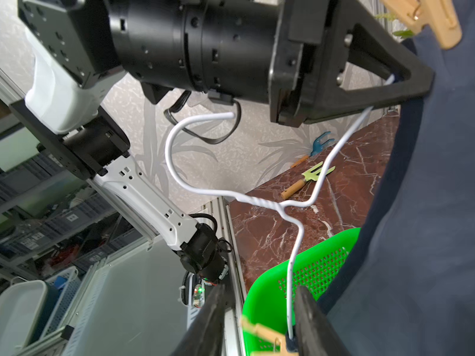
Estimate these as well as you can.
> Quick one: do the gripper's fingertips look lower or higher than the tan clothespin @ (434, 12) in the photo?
The gripper's fingertips are lower in the photo.
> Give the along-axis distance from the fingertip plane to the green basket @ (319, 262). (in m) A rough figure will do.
Close to 0.19 m.
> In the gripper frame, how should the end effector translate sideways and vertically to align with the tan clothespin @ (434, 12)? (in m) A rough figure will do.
To center the tan clothespin @ (434, 12) on the tool axis, the gripper moves 0.11 m to the right and 0.12 m up.
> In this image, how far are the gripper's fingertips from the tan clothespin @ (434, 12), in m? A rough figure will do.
The fingertips are 0.19 m from the tan clothespin @ (434, 12).
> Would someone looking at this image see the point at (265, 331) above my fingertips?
No.
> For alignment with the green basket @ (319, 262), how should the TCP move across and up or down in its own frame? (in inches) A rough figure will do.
In gripper coordinates, pointing the fingers straight at the green basket @ (319, 262) calls for a shift of 4 in to the right and 7 in down.
